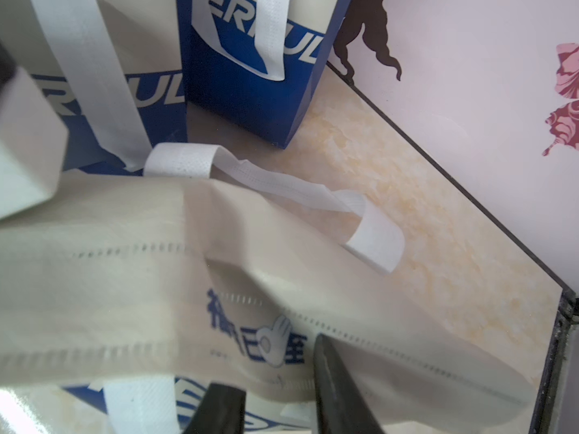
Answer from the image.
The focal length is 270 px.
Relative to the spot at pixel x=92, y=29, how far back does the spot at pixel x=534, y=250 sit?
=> 392 millimetres farther.
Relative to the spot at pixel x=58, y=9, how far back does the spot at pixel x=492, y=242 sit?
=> 355 millimetres farther.
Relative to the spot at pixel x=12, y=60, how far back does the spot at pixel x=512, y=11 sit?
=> 273 millimetres farther.
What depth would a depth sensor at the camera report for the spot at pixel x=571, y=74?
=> 342 millimetres, roughly.
